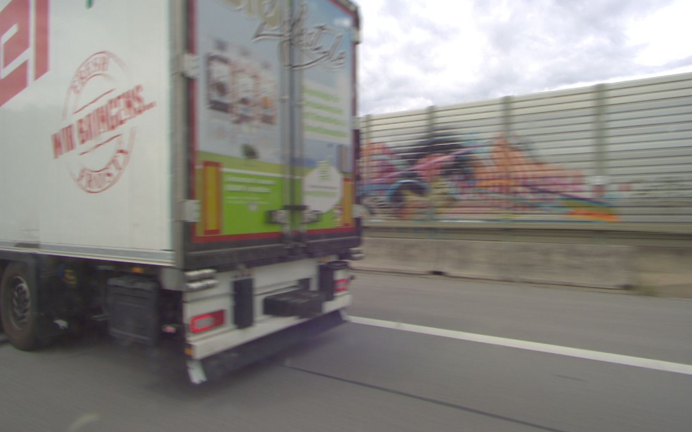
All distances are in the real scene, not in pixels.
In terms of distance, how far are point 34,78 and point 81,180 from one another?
1.39 m

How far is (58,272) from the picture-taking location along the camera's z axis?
426cm

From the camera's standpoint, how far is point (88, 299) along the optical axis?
3749 mm

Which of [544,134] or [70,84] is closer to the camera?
[70,84]

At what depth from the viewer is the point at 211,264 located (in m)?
2.90

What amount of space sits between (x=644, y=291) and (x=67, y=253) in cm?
885

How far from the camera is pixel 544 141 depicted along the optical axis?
9937mm

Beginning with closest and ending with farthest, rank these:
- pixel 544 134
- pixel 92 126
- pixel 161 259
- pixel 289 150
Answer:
pixel 289 150 < pixel 161 259 < pixel 92 126 < pixel 544 134

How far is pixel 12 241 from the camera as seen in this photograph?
4601 millimetres

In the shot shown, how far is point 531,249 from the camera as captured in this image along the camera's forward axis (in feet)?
29.0

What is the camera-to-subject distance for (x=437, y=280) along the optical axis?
962cm

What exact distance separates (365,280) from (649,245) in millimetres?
7918

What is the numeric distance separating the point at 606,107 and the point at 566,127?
0.87m

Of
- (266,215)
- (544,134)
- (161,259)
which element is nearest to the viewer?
(266,215)

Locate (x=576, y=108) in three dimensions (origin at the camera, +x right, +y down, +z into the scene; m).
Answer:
(5.29, -2.38, 9.59)

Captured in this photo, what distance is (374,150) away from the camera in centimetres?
386

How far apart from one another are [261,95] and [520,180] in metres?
8.92

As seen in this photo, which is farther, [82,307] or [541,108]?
[541,108]

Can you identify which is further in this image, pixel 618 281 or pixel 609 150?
pixel 609 150

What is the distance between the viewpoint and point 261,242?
272 centimetres

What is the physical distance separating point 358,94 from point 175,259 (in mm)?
1928

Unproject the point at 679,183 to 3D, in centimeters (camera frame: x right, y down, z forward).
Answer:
(687, -66, 858)

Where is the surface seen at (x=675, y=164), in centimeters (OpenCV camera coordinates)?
(683, -103, 861)
